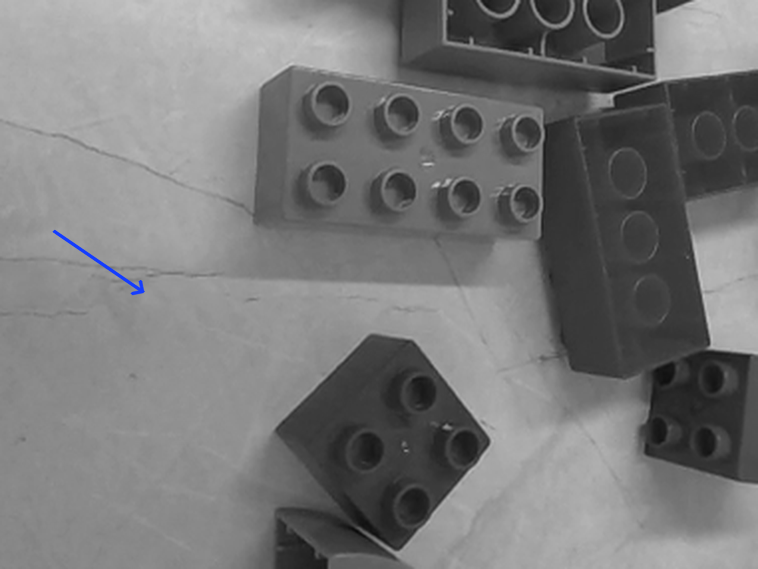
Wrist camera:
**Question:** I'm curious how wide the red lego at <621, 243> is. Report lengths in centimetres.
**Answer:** 3.8

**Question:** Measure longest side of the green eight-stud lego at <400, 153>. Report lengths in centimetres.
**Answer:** 6.5

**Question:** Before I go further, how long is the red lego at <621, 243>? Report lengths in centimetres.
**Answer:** 6.4

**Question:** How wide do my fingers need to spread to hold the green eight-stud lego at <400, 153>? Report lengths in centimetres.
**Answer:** 3.1

